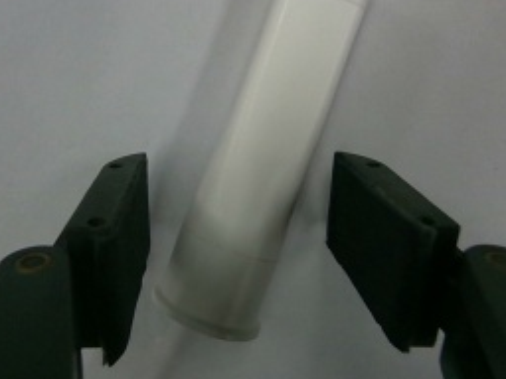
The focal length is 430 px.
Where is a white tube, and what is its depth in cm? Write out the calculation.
Pixel: (212, 285)
Opposite edges: (229, 123), (312, 151)
Size in pixels = sqrt((312 - 229)**2 + (151 - 123)**2) = 88 px
True size ~ 1.9 cm
Depth = focal length * true size / size in pixels = 430 * 1.9 / 88 = 9.3 cm
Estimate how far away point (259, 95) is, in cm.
9.2
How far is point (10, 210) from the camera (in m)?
0.114
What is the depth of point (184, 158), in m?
0.113
